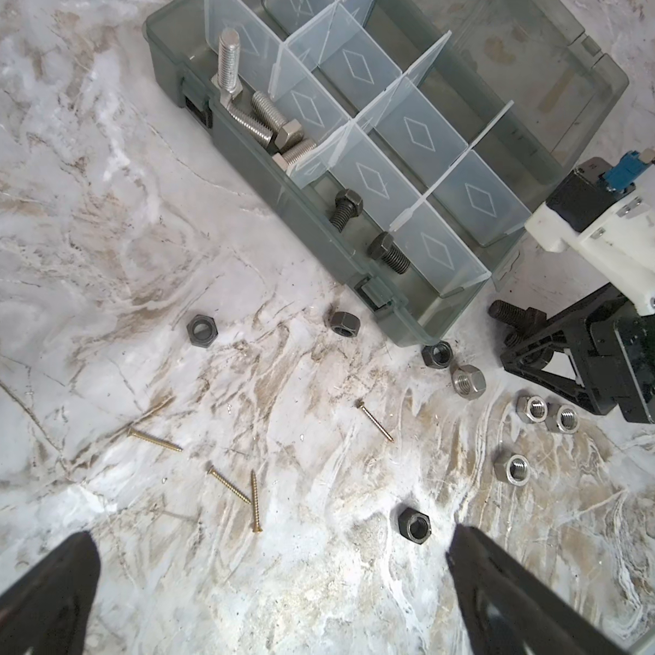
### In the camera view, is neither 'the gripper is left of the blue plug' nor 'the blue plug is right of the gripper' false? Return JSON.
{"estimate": "yes"}

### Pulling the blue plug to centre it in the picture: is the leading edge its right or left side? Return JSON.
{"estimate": "left"}

